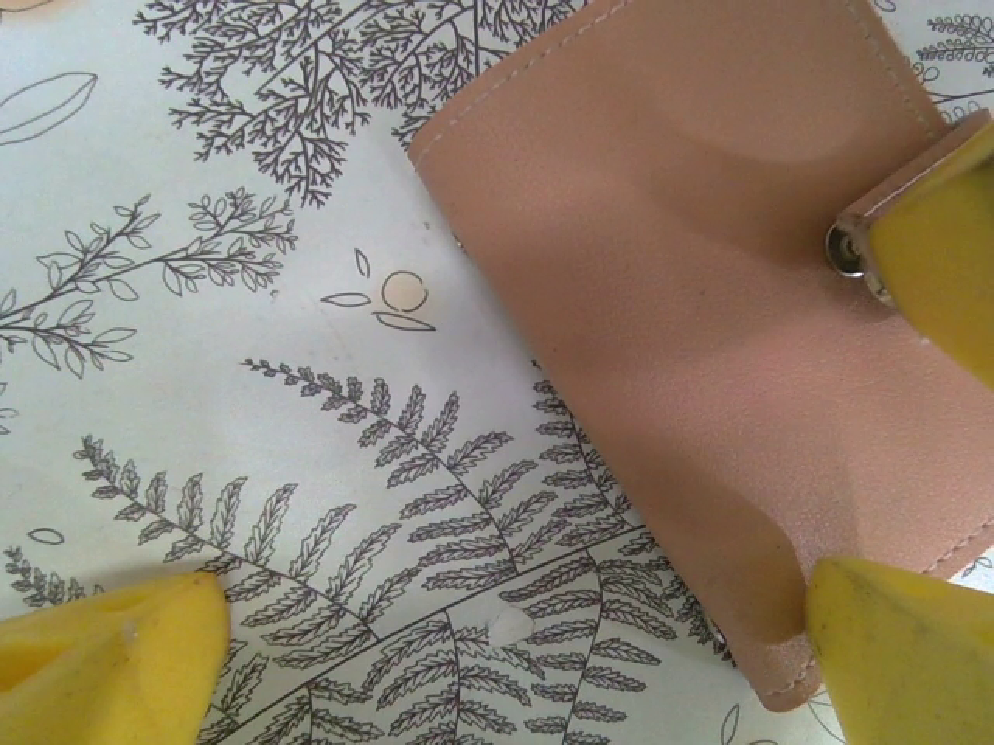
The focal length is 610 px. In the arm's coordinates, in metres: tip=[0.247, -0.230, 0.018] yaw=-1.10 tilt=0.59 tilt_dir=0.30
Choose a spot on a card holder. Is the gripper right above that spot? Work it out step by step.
Card holder: at (643, 179)
Where the gripper would land: (509, 586)
Offset right in the image ≈ 0.018 m
Offset up in the image ≈ 0.062 m
Image right, in the arm's axes = (cos(yaw), sin(yaw)) = (cos(-1.10), sin(-1.10)) = (0.454, -0.891)
Image up, in the arm's axes = (-sin(yaw), cos(yaw)) = (0.891, 0.454)
Move = offset right × image right + offset up × image up = 0.018 × (0.454, -0.891) + 0.062 × (0.891, 0.454) = (0.063, 0.012) m
New position = tip + move = (0.247, -0.230) + (0.063, 0.012) = (0.310, -0.218) m
Length of the move = √(0.063² + 0.012²) = 0.064 m
Lined up (within 0.02 m)? 0.064 ≥ 0.02, so no
